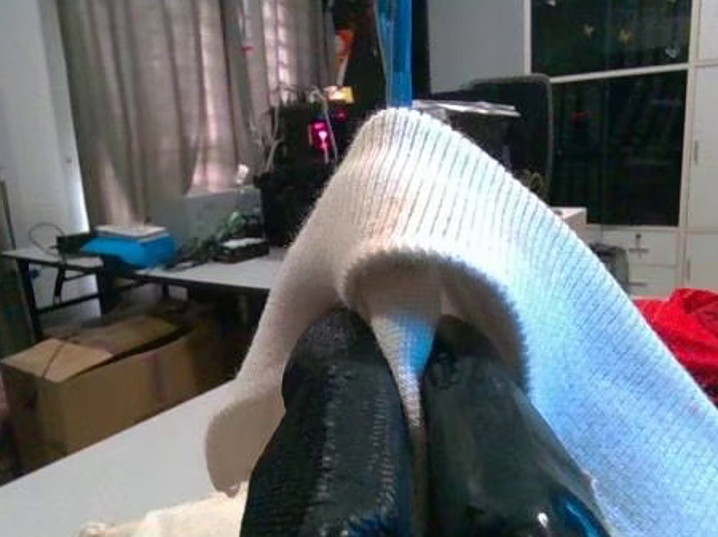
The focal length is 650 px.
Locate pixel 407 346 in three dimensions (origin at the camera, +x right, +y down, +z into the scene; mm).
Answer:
(6, 10, 80)

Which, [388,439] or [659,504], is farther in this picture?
[659,504]

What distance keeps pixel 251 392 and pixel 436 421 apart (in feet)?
0.147

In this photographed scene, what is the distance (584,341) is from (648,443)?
0.058 feet

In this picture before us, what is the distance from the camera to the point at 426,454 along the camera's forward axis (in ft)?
0.237

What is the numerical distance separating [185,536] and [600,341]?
1.449 ft

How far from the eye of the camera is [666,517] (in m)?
0.091

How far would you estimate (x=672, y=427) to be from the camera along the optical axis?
9.3 cm

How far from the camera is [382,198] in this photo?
84 mm

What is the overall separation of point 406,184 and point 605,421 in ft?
0.147

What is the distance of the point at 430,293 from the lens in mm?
83

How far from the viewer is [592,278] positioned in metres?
0.091

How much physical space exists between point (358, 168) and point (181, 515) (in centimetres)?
45.8

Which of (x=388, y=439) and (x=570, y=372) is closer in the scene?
(x=388, y=439)

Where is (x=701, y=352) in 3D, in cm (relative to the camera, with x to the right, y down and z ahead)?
(33.0, 8.2, 62.4)

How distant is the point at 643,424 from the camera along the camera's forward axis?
0.304ft

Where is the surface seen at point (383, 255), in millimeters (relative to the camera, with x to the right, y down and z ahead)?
(3, -1, 80)

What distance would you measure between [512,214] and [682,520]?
4.9cm

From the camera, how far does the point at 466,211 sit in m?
0.084

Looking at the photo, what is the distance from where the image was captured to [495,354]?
0.270 ft
